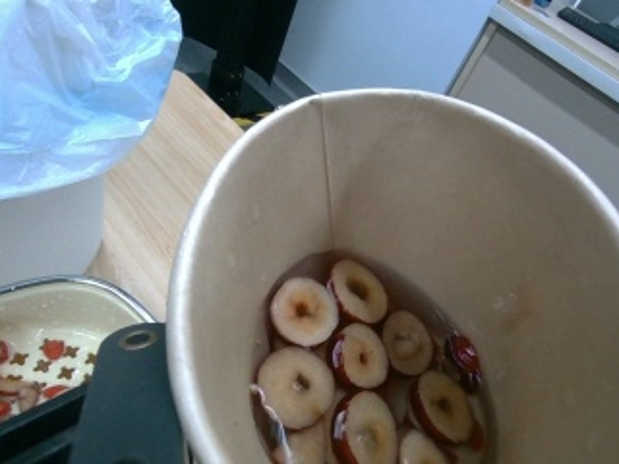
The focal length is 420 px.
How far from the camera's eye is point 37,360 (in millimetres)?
214

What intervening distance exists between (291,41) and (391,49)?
1.692ft

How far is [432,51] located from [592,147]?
0.59 metres

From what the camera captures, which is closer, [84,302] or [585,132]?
[84,302]

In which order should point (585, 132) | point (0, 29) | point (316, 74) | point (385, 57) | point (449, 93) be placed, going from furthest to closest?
point (316, 74), point (385, 57), point (449, 93), point (585, 132), point (0, 29)

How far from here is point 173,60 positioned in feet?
0.84

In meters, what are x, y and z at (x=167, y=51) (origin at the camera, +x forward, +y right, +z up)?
(0.244, -0.080, 0.102)

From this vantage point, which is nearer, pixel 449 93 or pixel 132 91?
pixel 132 91

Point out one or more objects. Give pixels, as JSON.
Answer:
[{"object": "cup", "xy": [476, 223]}]

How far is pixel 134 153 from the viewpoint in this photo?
18.96 inches

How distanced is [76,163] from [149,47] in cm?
7.5

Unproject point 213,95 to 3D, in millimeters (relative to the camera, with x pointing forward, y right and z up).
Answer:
(1655, -365, 527)

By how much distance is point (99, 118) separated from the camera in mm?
223

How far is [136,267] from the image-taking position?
38.5cm

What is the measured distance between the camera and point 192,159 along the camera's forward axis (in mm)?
502

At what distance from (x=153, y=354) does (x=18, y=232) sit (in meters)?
0.24

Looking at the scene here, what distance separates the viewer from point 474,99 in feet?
4.43

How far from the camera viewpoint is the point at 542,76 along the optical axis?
117.5cm
